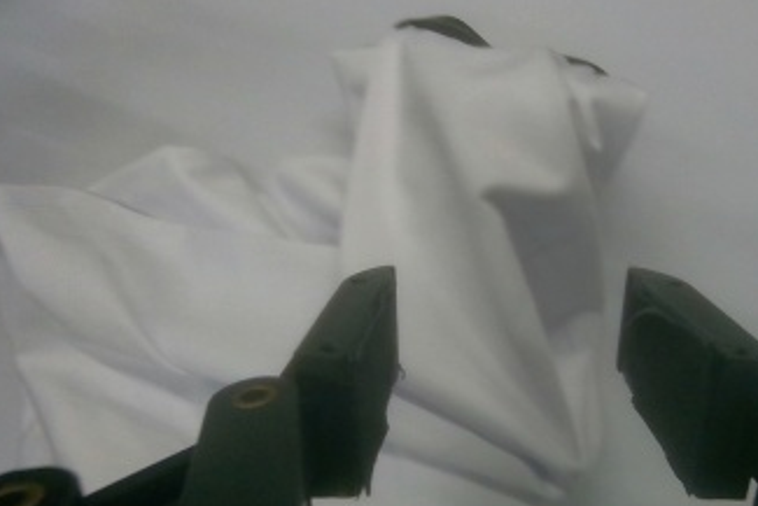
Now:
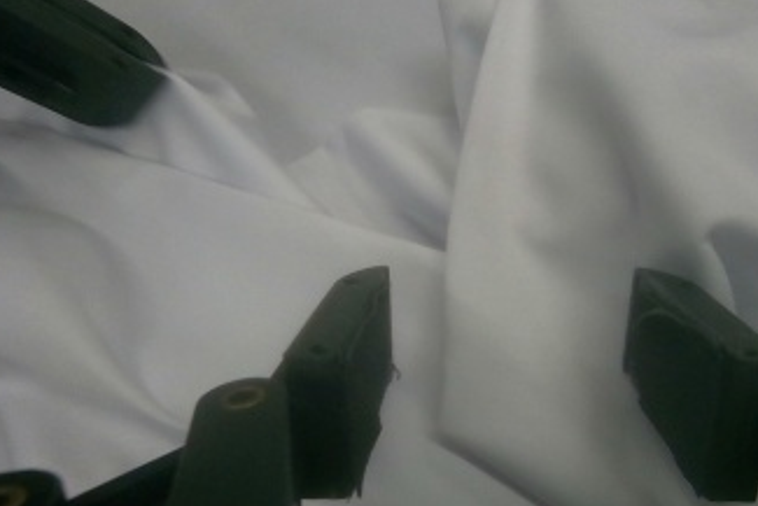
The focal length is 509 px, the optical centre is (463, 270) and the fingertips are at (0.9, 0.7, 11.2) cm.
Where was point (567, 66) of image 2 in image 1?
[416, 110]
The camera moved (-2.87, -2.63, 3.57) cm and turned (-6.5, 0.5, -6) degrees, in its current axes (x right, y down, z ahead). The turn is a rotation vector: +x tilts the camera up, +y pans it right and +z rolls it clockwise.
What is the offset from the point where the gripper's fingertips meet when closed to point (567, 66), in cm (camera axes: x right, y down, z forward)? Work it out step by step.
Same point in image 1: (416, 110)
Lens distortion: small
With the camera's turn undone = (416, 110) rotated by (6.5, -0.5, 6) degrees = (430, 39)
Shift in x = 430 - 567 = -137 px
Pixels from centre = 430 - 463 = -33 px
Depth = (focal length · move right - pixels from centre · move ahead) / shift = (509 · (-2.87) - (-33) · 3.57) / (-137) = (-1460.83 - (-117.81)) / (-137) = -1343.02 / (-137) = 9.8 cm
Right of the camera = (x - centre x) · depth / focal length = (567 - 463) · 9.8 / 509 = 2.0 cm
Down from the camera = (y - centre y) · depth / focal length = (66 - 270) · 9.8 / 509 = -3.9 cm
Offset = (right, down, depth) - fingertips = (2.0, -3.9, 9.8) - (0.9, 0.7, 11.2) = (1.1, -4.6, -1.4) cm
Between the fingers? no
